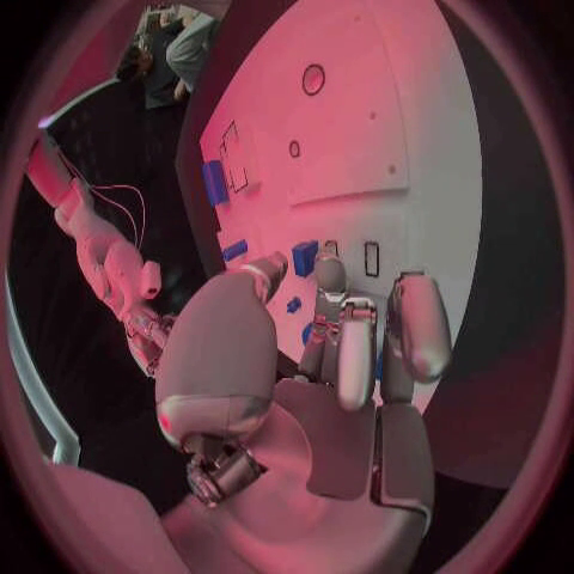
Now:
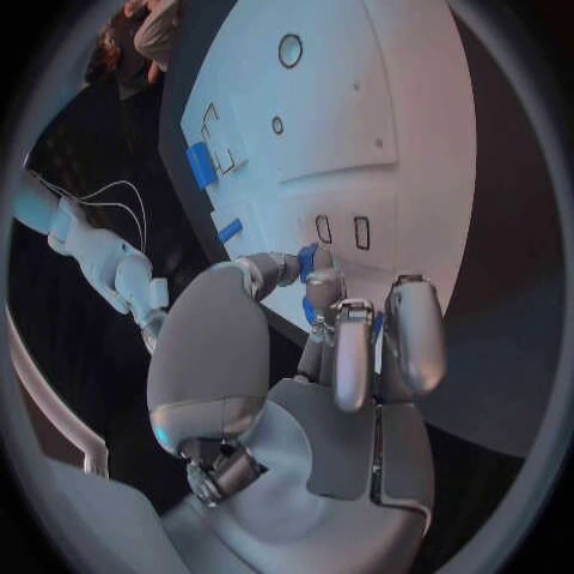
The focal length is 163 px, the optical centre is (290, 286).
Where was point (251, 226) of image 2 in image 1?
[257, 248]
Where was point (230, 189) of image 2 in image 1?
[240, 210]
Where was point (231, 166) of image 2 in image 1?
[244, 185]
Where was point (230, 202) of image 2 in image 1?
[238, 223]
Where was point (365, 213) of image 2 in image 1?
[375, 238]
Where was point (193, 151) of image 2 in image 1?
[208, 167]
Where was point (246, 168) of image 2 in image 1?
[259, 189]
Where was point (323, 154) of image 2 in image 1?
[337, 179]
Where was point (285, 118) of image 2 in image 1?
[302, 143]
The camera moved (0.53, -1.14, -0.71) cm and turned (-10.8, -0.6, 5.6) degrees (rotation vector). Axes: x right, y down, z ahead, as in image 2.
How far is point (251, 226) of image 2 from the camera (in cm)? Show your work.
Same point in image 1: (257, 248)
Lens distortion: too large to triangulate
Depth ≈ 23.5 cm
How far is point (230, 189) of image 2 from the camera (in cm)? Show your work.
Same point in image 1: (240, 210)
Lens distortion: too large to triangulate
Depth ≈ 22.7 cm
